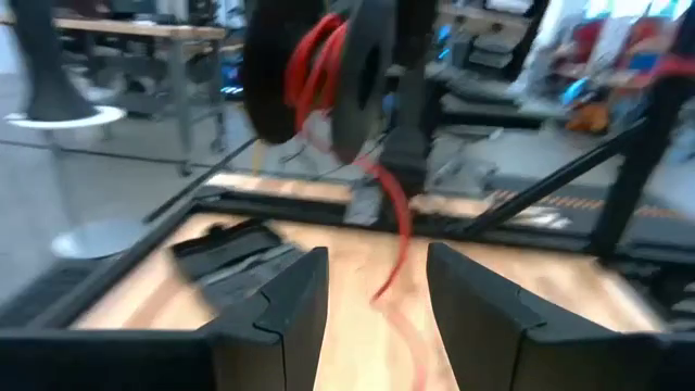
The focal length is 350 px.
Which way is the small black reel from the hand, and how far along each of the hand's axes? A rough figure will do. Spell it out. Three centimetres to the left, seven centimetres up, three centimetres forward.
